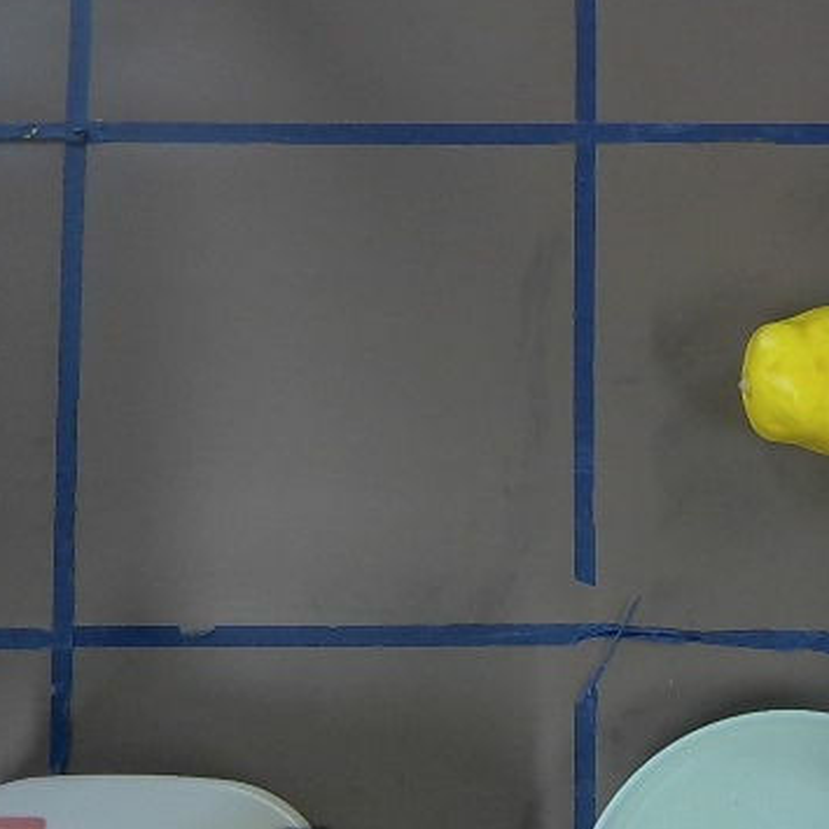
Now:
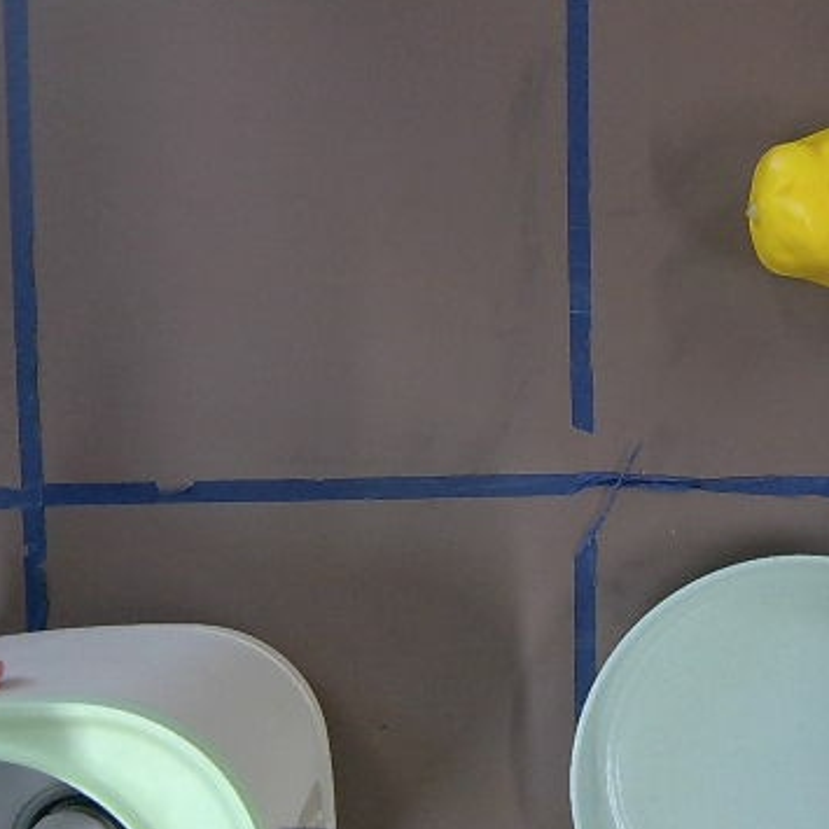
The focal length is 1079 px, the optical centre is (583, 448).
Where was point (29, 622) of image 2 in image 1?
[52, 763]
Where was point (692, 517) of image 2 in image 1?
[689, 669]
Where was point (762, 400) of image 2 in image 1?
[756, 557]
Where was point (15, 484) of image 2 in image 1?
[47, 626]
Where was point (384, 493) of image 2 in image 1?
[394, 642]
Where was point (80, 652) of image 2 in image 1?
[100, 796]
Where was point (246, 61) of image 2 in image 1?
[281, 240]
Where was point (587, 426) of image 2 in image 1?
[589, 579]
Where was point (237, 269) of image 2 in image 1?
[264, 429]
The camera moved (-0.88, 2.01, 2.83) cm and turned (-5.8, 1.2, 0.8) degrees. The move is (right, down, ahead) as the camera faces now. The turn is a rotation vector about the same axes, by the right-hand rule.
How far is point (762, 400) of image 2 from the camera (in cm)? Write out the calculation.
Same point in image 1: (756, 557)
Lens distortion: small
With the camera's turn undone = (756, 557) rotated by (5.8, -1.2, -0.8) degrees = (733, 445)
Disparity in y = 445 − 400 = 45 px
Pixels from centre = 445 − 448 = -3 px
Depth = (focal length × move down − pixels from centre × move ahead) ÷ disparity = (1079 × 2.01 − (-3) × 2.83) ÷ 45 = (2168.79 − (-8.49)) ÷ 45 = 2177.28 ÷ 45 = 48.4 cm
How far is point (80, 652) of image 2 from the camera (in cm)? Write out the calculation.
Same point in image 1: (100, 796)
Lens distortion: small
With the camera's turn undone = (100, 796) rotated by (5.8, -1.2, -0.8) degrees = (90, 688)
Disparity in y = 688 − 652 = 36 px
Pixels from centre = 688 − 448 = 240 px
Depth = (focal length × move down − pixels from centre × move ahead) ÷ disparity = (1079 × 2.01 − 240 × 2.83) ÷ 36 = (2168.79 − 679.2) ÷ 36 = 1489.59 ÷ 36 = 41.4 cm
